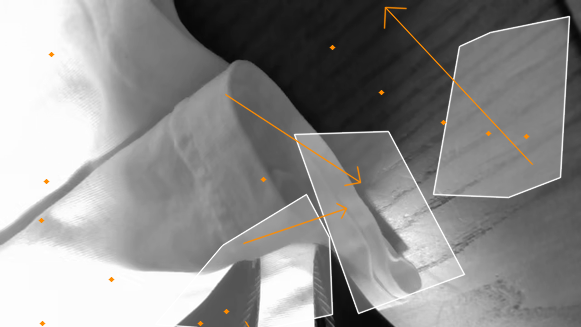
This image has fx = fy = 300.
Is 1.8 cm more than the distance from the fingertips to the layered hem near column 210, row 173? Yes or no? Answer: no
